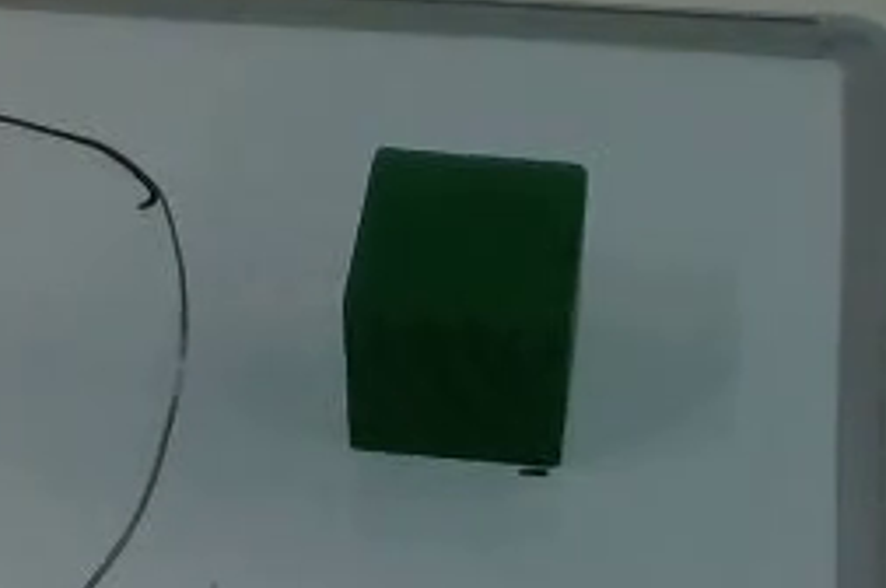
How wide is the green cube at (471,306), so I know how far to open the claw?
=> My estimate is 0.050 metres.
